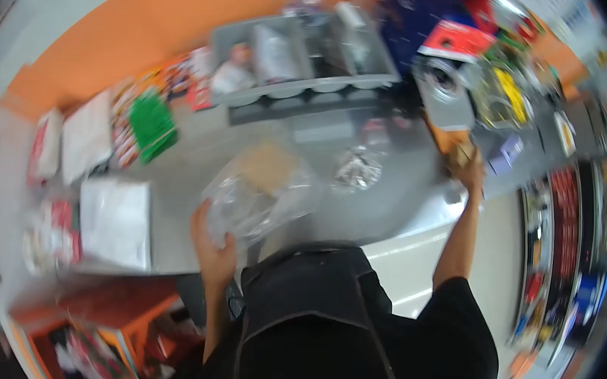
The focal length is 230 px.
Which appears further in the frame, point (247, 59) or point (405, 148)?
point (405, 148)

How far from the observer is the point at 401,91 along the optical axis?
626mm

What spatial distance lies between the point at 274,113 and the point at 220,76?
20.4 centimetres

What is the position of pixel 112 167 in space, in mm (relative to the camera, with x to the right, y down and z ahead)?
(-613, -66, 548)

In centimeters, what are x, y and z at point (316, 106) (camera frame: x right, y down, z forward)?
(4.3, -25.0, 66.7)

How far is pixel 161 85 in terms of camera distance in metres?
0.56

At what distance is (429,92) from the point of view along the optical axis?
481 millimetres

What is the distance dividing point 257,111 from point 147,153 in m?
0.36

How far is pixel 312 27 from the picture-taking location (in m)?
0.54

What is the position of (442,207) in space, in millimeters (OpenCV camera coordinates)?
(434, 60, 623)

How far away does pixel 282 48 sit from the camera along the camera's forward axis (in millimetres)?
541

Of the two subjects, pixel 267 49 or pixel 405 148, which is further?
pixel 405 148

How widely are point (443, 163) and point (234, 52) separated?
0.72 metres

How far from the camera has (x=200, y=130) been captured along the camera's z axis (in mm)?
1004

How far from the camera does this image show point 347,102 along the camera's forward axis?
674 mm

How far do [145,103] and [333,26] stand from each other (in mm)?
617

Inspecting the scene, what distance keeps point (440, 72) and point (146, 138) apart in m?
0.90

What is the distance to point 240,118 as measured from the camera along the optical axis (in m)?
0.67

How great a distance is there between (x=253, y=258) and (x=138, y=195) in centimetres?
42.5

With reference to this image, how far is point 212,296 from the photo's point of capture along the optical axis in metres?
0.33
